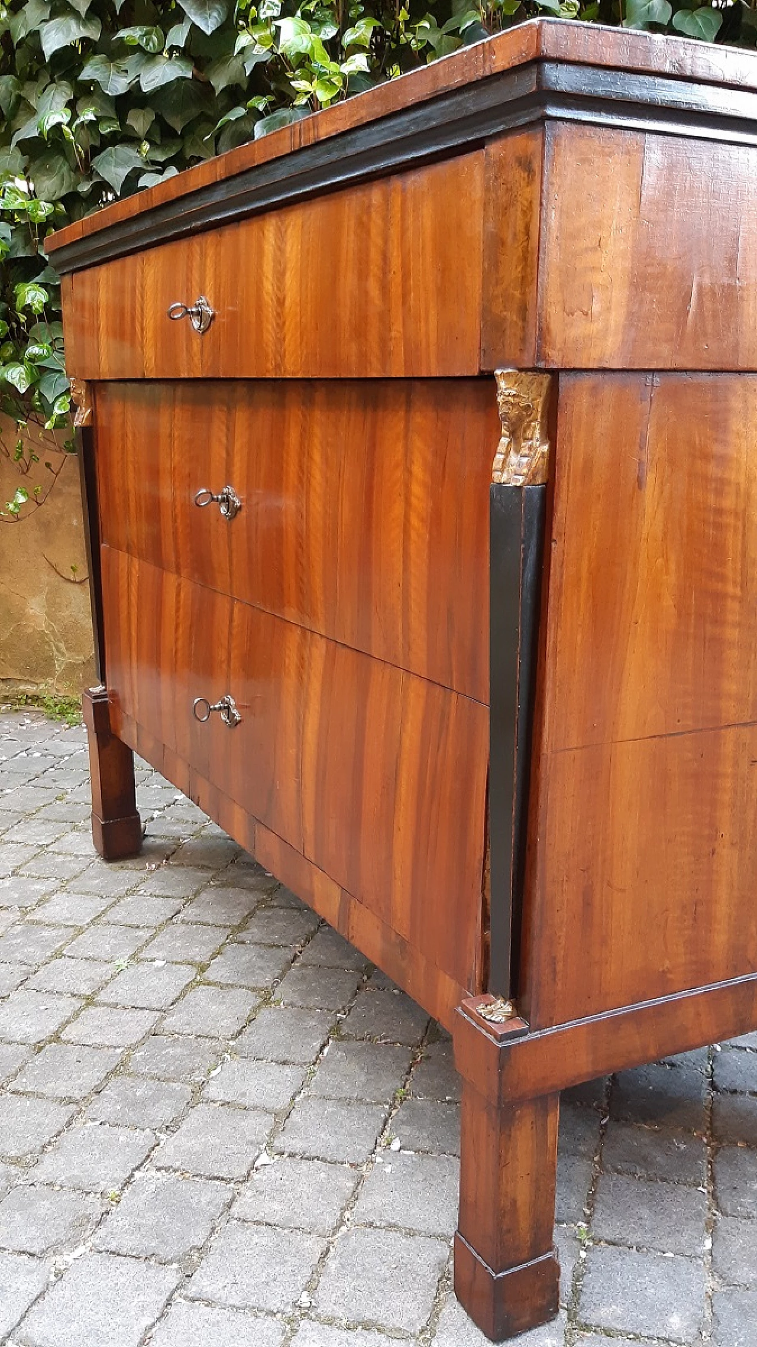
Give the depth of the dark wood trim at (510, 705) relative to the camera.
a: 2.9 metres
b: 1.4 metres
b
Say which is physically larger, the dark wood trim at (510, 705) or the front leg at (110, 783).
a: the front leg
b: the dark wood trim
b
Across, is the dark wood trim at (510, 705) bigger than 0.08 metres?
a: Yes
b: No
b
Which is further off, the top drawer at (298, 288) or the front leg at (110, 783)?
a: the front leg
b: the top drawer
a
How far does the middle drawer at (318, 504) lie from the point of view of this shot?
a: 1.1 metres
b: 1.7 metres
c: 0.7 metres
b
